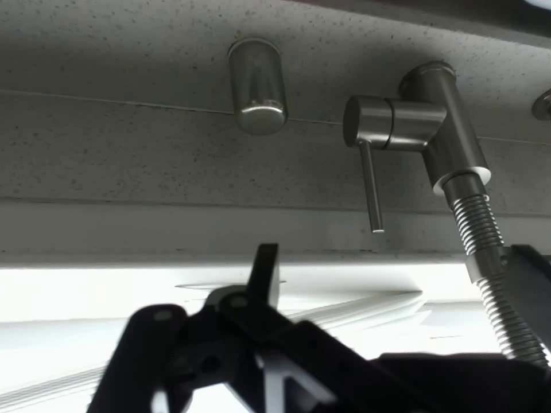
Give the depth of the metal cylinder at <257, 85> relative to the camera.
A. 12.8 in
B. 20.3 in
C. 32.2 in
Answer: A
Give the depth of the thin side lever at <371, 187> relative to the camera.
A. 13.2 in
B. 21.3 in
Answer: A
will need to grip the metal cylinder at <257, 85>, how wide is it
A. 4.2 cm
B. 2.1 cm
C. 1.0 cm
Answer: A
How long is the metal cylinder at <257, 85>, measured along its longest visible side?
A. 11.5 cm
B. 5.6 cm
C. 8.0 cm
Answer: C
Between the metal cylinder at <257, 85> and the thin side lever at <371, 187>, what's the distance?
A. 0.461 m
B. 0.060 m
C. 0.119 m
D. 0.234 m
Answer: C
